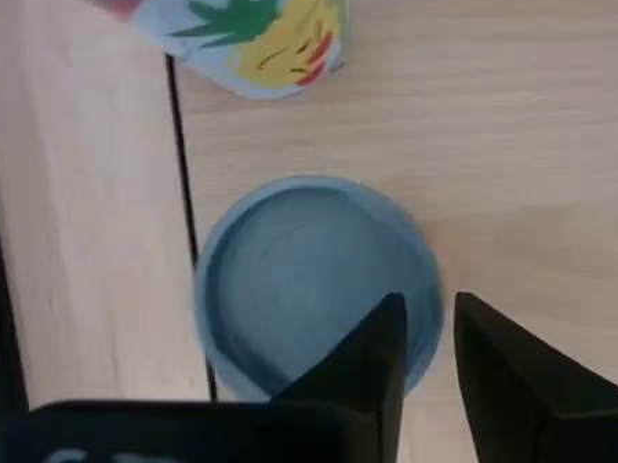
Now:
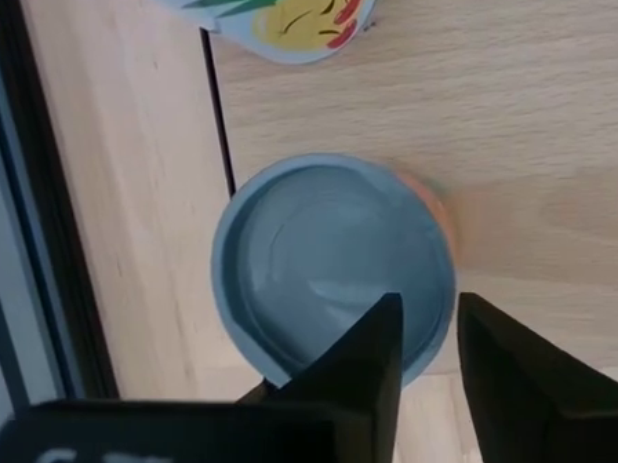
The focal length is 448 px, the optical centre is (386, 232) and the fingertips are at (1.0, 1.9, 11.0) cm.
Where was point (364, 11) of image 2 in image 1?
[333, 54]
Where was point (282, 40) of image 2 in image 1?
[254, 75]
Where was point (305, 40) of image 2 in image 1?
[276, 77]
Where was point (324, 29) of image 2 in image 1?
[296, 67]
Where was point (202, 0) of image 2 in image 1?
[185, 31]
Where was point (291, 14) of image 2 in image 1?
[268, 51]
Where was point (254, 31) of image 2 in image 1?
[229, 64]
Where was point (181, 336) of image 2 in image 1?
[115, 373]
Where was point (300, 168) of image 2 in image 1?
[288, 190]
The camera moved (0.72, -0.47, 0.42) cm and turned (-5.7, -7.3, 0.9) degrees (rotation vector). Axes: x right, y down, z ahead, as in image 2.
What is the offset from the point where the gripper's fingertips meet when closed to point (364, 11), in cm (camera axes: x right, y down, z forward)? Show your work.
Same point in image 1: (333, 54)
Lens distortion: small
Without the rotation = (333, 54) rotated by (5.7, 7.3, -0.9) degrees = (386, 2)
Shift in x = 386 − 364 = 22 px
Pixels from centre = 386 − 386 = 0 px
Depth = (focal length × move right − pixels from centre × move ahead) / shift = (448 × 0.72 − 0 × 0.42) / 22 = (322.56 − 0) / 22 = 322.56 / 22 = 14.7 cm
Right of the camera = (x − centre x) × depth / focal length = (364 − 386) × 14.7 / 448 = -0.7 cm
Down from the camera = (y − centre y) × depth / focal length = (11 − 232) × 14.7 / 448 = -7.3 cm
Offset = (right, down, depth) − fingertips = (-0.7, -7.3, 14.7) − (1.0, 1.9, 11.0) = (-1.7, -9.2, 3.7) cm
Between the fingers? no
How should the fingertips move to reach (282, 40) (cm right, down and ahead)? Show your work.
Same point in image 1: (254, 75)
Lens distortion: small
Without the rotation = (254, 75) rotated by (5.7, 7.3, -0.9) degrees = (307, 30)
Shift in x = 307 − 282 = 25 px
Pixels from centre = 307 − 386 = -79 px
Depth = (focal length × move right − pixels from centre × move ahead) / shift = (448 × 0.72 − (-79) × 0.42) / 25 = (322.56 − (-33.18)) / 25 = 355.74 / 25 = 14.2 cm
Right of the camera = (x − centre x) × depth / focal length = (282 − 386) × 14.2 / 448 = -3.3 cm
Down from the camera = (y − centre y) × depth / focal length = (40 − 232) × 14.2 / 448 = -6.1 cm
Offset = (right, down, depth) − fingertips = (-3.3, -6.1, 14.2) − (1.0, 1.9, 11.0) = (-4.3, -8.0, 3.2) cm
Between the fingers? no
